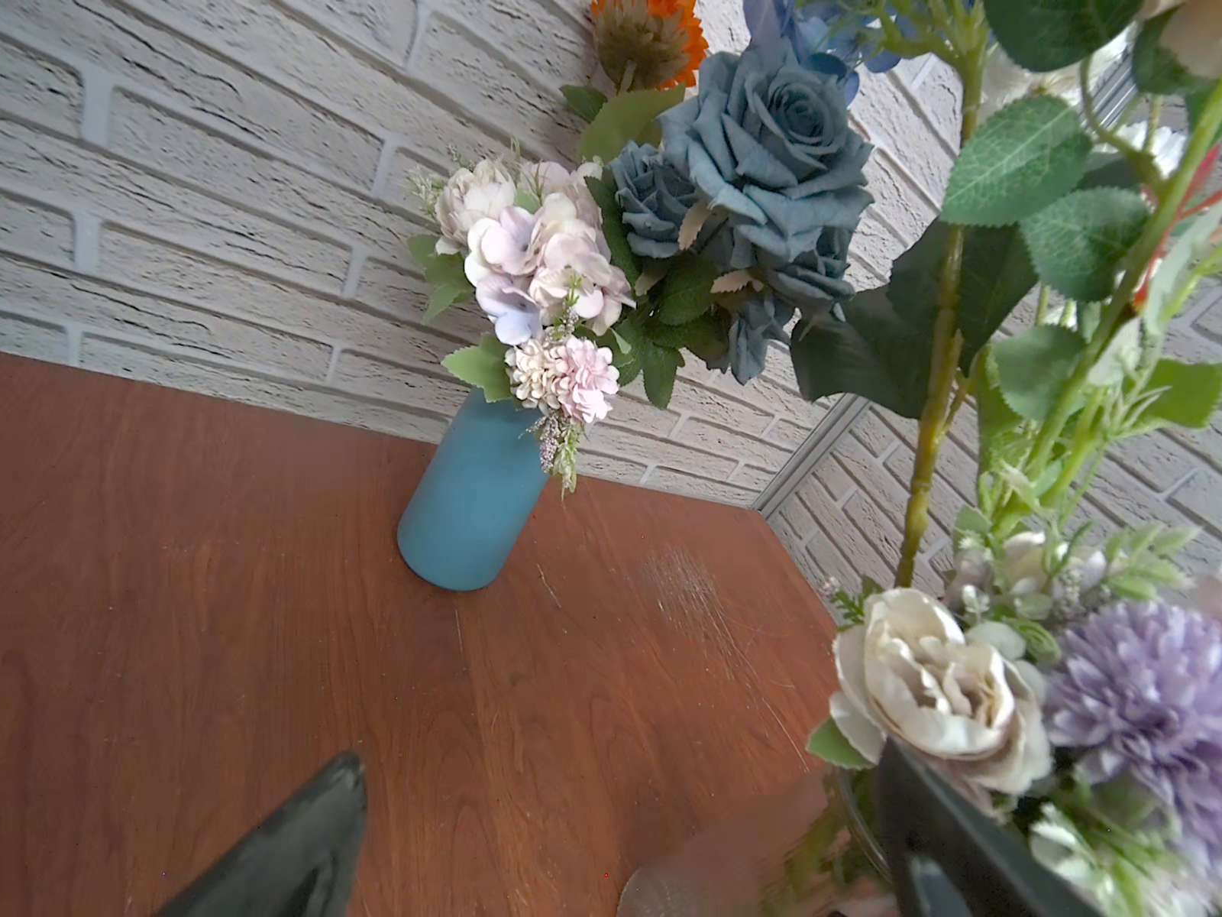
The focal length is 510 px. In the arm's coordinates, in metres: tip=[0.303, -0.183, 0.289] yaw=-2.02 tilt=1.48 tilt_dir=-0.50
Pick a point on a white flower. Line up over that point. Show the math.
White flower: pixel (933, 689)
Spot straight below the gripper: below the picture
Offset right in the picture ≈ 0.102 m
Offset up in the picture ≈ 0.046 m
Picture right, in the arm's axes = (cos(yaw), sin(yaw)) = (cos(-2.02), sin(-2.02)) = (-0.434, -0.901)
Picture up, in the arm's axes = (-sin(yaw), cos(yaw)) = (0.901, -0.434)
Move = offset right · picture right + offset up · picture up = 0.102 · (-0.434, -0.901) + 0.046 · (0.901, -0.434) = (-0.003, -0.112) m
Goal = tip + move = (0.303, -0.183) + (-0.003, -0.112) = (0.300, -0.295) m
Distance to move = √((-0.003)² + (-0.112)²) = 0.112 m
Lined up before the move (within 0.02 m)? 0.112 ≥ 0.02, so no
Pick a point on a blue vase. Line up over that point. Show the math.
Blue vase: pixel (485, 479)
Spot straight below the gripper: below the picture
Offset right in the picture ≈ -0.029 m
Offset up in the picture ≈ 0.281 m
Picture right, in the arm's axes = (cos(yaw), sin(yaw)) = (cos(-2.02), sin(-2.02)) = (-0.434, -0.901)
Picture up, in the arm's axes = (-sin(yaw), cos(yaw)) = (0.901, -0.434)
Move = offset right · picture right + offset up · picture up = -0.029 · (-0.434, -0.901) + 0.281 · (0.901, -0.434) = (0.266, -0.096) m
Goal = tip + move = (0.303, -0.183) + (0.266, -0.096) = (0.569, -0.279) m
Distance to move = √(0.266² + (-0.096)²) = 0.283 m
Lined up before the move (within 0.02 m)? 0.283 ≥ 0.02, so no
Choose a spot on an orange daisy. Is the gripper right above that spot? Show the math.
Orange daisy: pixel (648, 33)
Spot straight below the gripper: below the picture
Offset right in the picture ≈ -0.052 m
Offset up in the picture ≈ 0.414 m
Picture right, in the arm's axes = (cos(yaw), sin(yaw)) = (cos(-2.02), sin(-2.02)) = (-0.434, -0.901)
Picture up, in the arm's axes = (-sin(yaw), cos(yaw)) = (0.901, -0.434)
Move = offset right · picture right + offset up · picture up = -0.052 · (-0.434, -0.901) + 0.414 · (0.901, -0.434) = (0.396, -0.133) m
Goal = tip + move = (0.303, -0.183) + (0.396, -0.133) = (0.699, -0.316) m
Distance to move = √(0.396² + (-0.133)²) = 0.418 m
Lined up (within 0.02 m)? 0.418 ≥ 0.02, so no
